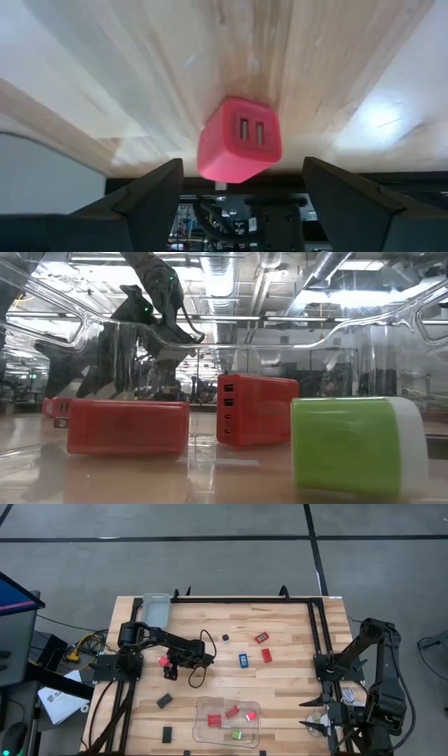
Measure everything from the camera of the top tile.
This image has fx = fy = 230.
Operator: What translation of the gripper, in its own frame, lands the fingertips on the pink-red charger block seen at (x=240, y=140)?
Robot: That's 0.003 metres left, 0.013 metres up and 0.003 metres forward.
